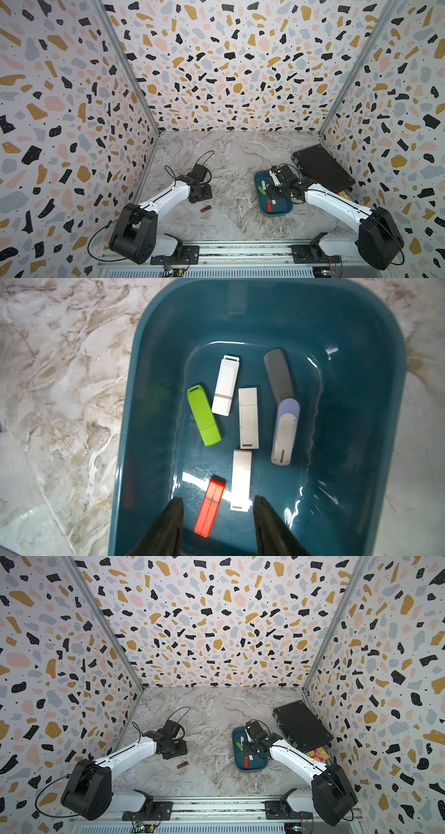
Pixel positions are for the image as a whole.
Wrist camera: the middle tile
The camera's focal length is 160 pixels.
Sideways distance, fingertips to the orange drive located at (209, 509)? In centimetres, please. Maybe 1.1 centimetres to the left.
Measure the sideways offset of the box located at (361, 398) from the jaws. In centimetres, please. Looks like 9.4 centimetres to the right.
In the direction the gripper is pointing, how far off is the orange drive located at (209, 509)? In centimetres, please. That'd be 4.1 centimetres.
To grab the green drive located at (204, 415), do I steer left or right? I'm going with left.
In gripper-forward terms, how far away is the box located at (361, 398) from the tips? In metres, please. 0.036 metres.
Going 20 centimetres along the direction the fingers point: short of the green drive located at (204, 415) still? No
